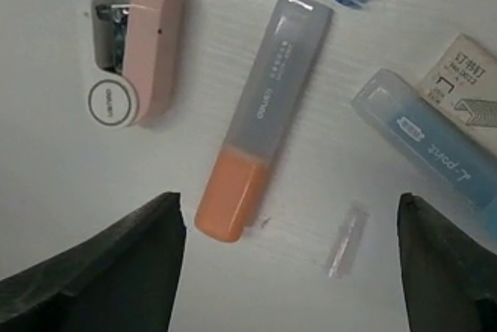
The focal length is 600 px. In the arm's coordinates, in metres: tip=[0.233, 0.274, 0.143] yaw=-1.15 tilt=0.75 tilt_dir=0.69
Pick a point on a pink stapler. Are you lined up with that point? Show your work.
Pink stapler: at (132, 43)
Going straight down, the gripper lands at: (368, 135)
Offset right in the image ≈ -0.101 m
Offset up in the image ≈ 0.041 m
Image right, in the arm's axes = (cos(yaw), sin(yaw)) = (cos(-1.15), sin(-1.15)) = (0.408, -0.913)
Image up, in the arm's axes = (-sin(yaw), cos(yaw)) = (0.913, 0.408)
Move = offset right * image right + offset up * image up = -0.101 * (0.408, -0.913) + 0.041 * (0.913, 0.408) = (-0.004, 0.109) m
Target = tip + move = (0.233, 0.274) + (-0.004, 0.109) = (0.229, 0.383) m
Length of the move = sqrt((-0.004)^2 + 0.109^2) = 0.109 m
Lined up (within 0.02 m)? 0.109 >= 0.02, so no
